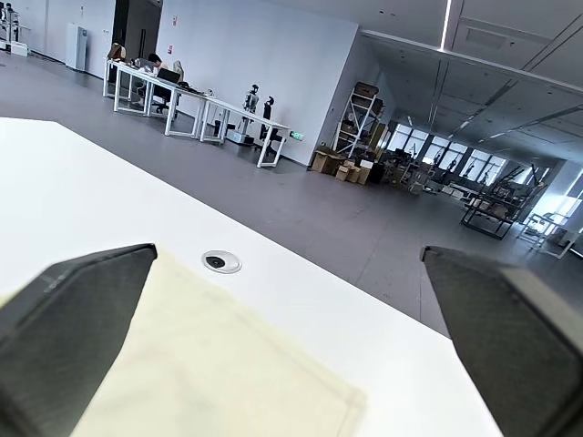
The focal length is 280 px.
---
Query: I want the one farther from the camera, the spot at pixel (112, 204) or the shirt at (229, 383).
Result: the spot at pixel (112, 204)
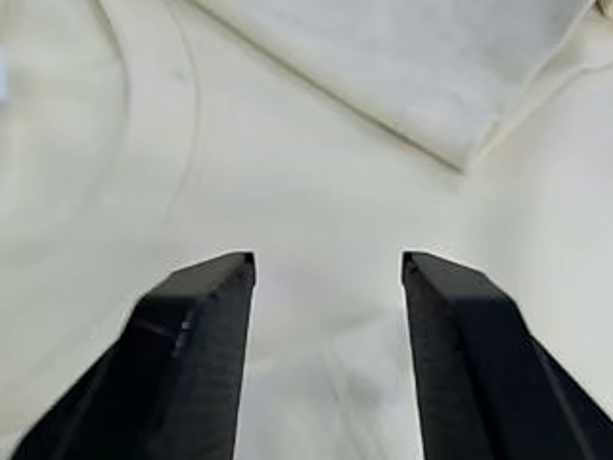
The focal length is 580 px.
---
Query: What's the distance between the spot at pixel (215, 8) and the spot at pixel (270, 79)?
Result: 33 mm
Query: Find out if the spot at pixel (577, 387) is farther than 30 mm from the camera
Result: yes
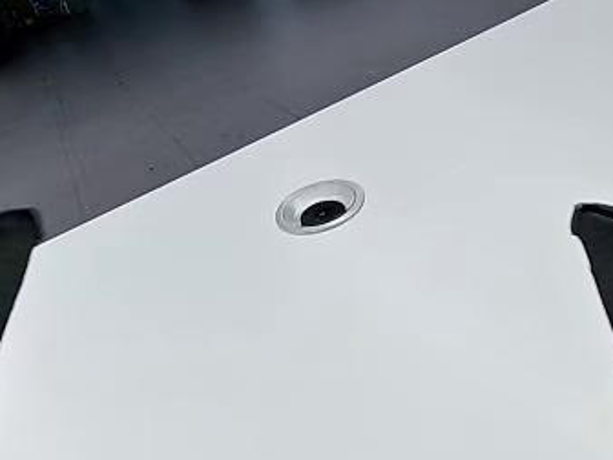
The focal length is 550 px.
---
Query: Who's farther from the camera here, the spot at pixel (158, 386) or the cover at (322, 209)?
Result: the cover at (322, 209)
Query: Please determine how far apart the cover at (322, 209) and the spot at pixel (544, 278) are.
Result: 156 mm
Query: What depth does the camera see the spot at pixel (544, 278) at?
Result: 263 mm
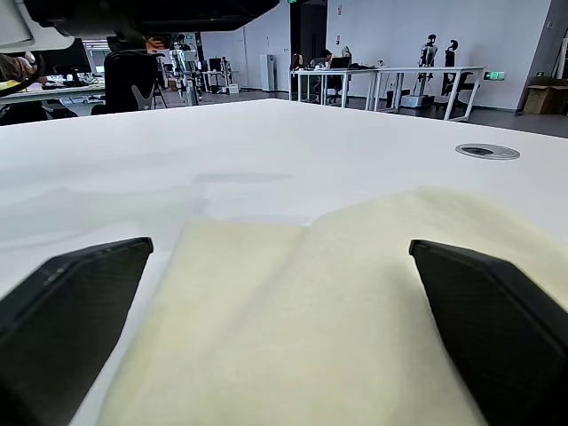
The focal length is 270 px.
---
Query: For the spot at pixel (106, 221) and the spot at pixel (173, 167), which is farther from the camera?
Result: the spot at pixel (173, 167)
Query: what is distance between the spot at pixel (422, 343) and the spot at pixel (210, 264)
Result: 91 mm
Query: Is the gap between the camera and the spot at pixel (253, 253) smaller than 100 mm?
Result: no
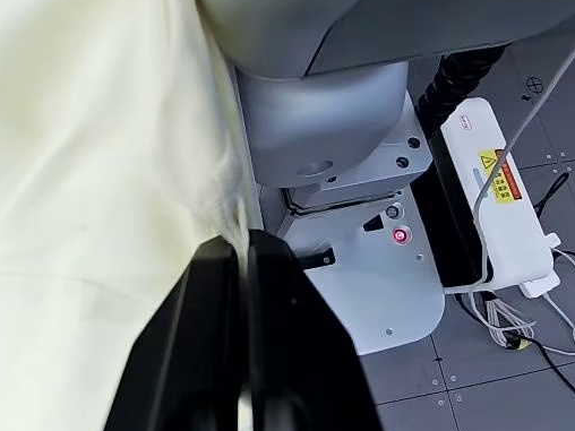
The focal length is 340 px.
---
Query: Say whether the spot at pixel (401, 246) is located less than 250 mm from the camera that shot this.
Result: no
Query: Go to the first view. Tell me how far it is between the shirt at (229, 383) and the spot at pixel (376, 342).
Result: 198 mm
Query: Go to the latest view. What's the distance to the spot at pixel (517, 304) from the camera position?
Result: 898 mm
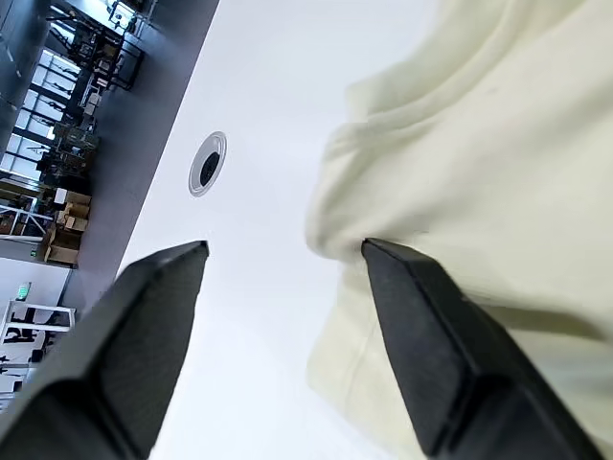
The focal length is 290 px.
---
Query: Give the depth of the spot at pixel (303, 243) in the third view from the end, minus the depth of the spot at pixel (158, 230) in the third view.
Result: -272 mm
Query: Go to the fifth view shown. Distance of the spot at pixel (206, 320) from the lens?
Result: 61 mm
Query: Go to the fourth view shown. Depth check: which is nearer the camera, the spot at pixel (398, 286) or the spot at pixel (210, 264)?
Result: the spot at pixel (398, 286)
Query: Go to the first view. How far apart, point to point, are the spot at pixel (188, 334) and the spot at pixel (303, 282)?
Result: 193 mm
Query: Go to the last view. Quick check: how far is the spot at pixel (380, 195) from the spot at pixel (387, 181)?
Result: 6 mm
